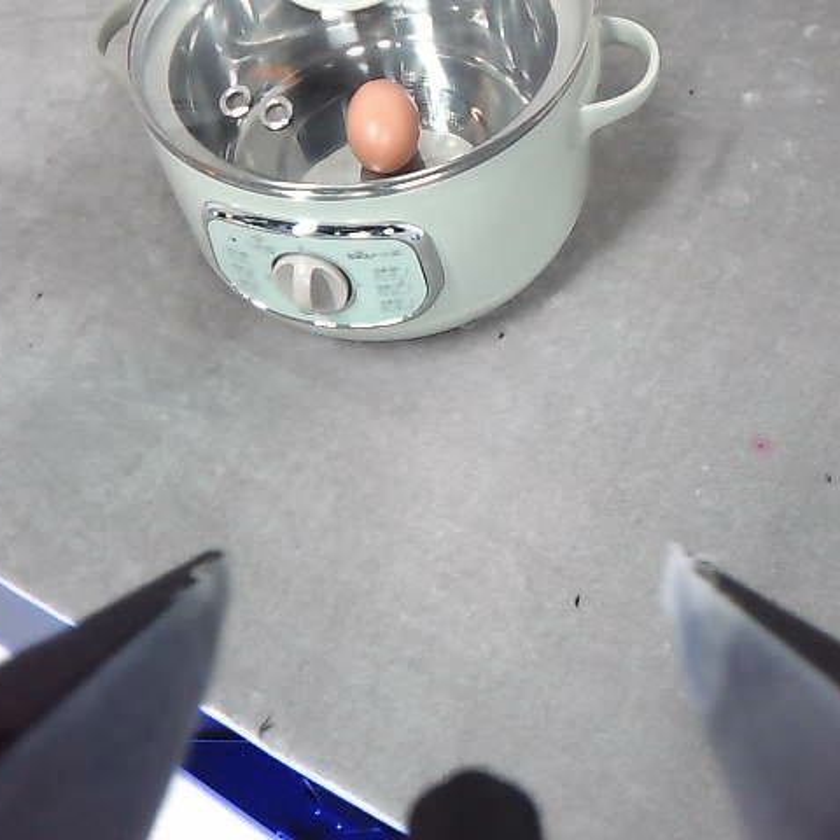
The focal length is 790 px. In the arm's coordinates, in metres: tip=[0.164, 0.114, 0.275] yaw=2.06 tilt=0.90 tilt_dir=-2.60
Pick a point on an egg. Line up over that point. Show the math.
Egg: pixel (382, 121)
Spot straight below the gripper: (490, 765)
Gap right in the picture: about -0.055 m
Gap up in the picture: about 0.317 m
Picture right, in the arm's axes = (cos(yaw), sin(yaw)) = (cos(2.06), sin(2.06)) = (-0.470, 0.883)
Picture up, in the arm's axes = (-sin(yaw), cos(yaw)) = (-0.883, -0.470)
Move = gap right * picture right + gap up * picture up = -0.055 * (-0.470, 0.883) + 0.317 * (-0.883, -0.470) = (-0.254, -0.198) m
Goal = tip + move = (0.164, 0.114) + (-0.254, -0.198) = (-0.090, -0.084) m
Length of the move = sqrt((-0.254)^2 + (-0.198)^2) = 0.322 m
Lined up already (within 0.02 m)? 0.322 >= 0.02, so no
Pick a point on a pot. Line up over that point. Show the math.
Pot: pixel (338, 249)
Spot straight below the gripper: (490, 765)
Gap right in the picture: about -0.067 m
Gap up in the picture: about 0.210 m
Picture right, in the arm's axes = (cos(yaw), sin(yaw)) = (cos(2.06), sin(2.06)) = (-0.470, 0.883)
Picture up, in the arm's axes = (-sin(yaw), cos(yaw)) = (-0.883, -0.470)
Move = gap right * picture right + gap up * picture up = -0.067 * (-0.470, 0.883) + 0.210 * (-0.883, -0.470) = (-0.154, -0.158) m
Goal = tip + move = (0.164, 0.114) + (-0.154, -0.158) = (0.010, -0.044) m
Length of the move = sqrt((-0.154)^2 + (-0.158)^2) = 0.221 m
Lined up already (within 0.02 m)? 0.221 >= 0.02, so no
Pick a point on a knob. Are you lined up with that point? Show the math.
Knob: pixel (312, 280)
Spot straight below the gripper: (490, 765)
Gap right in the picture: about -0.082 m
Gap up in the picture: about 0.203 m
Picture right, in the arm's axes = (cos(yaw), sin(yaw)) = (cos(2.06), sin(2.06)) = (-0.470, 0.883)
Picture up, in the arm's axes = (-sin(yaw), cos(yaw)) = (-0.883, -0.470)
Move = gap right * picture right + gap up * picture up = -0.082 * (-0.470, 0.883) + 0.203 * (-0.883, -0.470) = (-0.141, -0.168) m
Goal = tip + move = (0.164, 0.114) + (-0.141, -0.168) = (0.023, -0.054) m
Length of the move = sqrt((-0.141)^2 + (-0.168)^2) = 0.219 m
Lined up (within 0.02 m)? 0.219 >= 0.02, so no
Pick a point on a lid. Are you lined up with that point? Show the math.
Lid: pixel (245, 83)
Spot straight below the gripper: (490, 765)
Gap right in the picture: about -0.136 m
Gap up in the picture: about 0.355 m
Picture right, in the arm's axes = (cos(yaw), sin(yaw)) = (cos(2.06), sin(2.06)) = (-0.470, 0.883)
Picture up, in the arm's axes = (-sin(yaw), cos(yaw)) = (-0.883, -0.470)
Move = gap right * picture right + gap up * picture up = -0.136 * (-0.470, 0.883) + 0.355 * (-0.883, -0.470) = (-0.250, -0.287) m
Goal = tip + move = (0.164, 0.114) + (-0.250, -0.287) = (-0.086, -0.173) m
Length of the move = sqrt((-0.250)^2 + (-0.287)^2) = 0.381 m
Lined up (within 0.02 m)? 0.381 >= 0.02, so no
